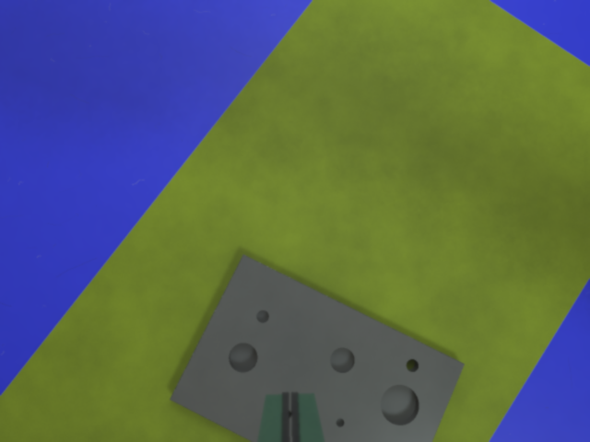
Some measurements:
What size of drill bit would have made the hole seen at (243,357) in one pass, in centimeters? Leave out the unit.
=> 2.1
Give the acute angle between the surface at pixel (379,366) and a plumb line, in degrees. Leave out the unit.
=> 90
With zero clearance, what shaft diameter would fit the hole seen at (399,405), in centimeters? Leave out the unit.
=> 2.8
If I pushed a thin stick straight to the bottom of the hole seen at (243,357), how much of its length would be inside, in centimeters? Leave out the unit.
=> 0.8
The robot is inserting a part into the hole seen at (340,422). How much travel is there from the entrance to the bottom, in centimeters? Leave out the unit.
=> 0.4
